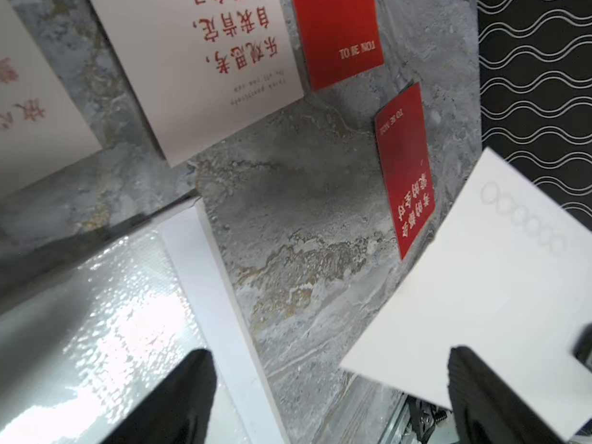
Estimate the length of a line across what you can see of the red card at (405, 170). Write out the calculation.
True span ≈ 13.9 cm
Edge pixels: (396, 97), (414, 238)
Span in pixels = √((414 - 396)² + (238 - 97)²) = 142 px
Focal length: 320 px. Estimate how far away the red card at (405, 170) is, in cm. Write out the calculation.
Distance = focal length × true span / span in pixels = 320 × 13.9 / 142 = 31.3 cm
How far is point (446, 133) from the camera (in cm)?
41.3
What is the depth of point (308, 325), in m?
0.213
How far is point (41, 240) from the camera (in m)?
0.105
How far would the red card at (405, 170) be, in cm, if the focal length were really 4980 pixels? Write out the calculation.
Distance = focal length × true span / span in pixels = 4980 × 13.9 / 142 = 487.5 cm
